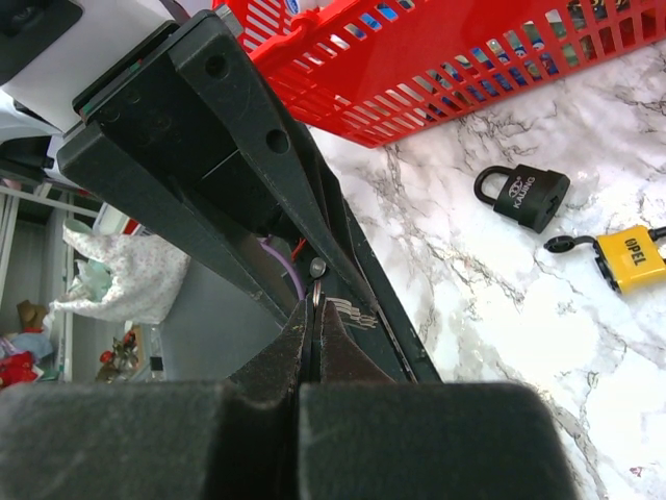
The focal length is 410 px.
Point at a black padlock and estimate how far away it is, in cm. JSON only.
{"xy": [526, 196], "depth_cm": 38.0}
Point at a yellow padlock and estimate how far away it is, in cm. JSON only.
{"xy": [628, 257], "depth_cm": 31.4}
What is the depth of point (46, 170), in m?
0.437
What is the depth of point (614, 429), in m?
0.319
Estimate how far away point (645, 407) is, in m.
0.309
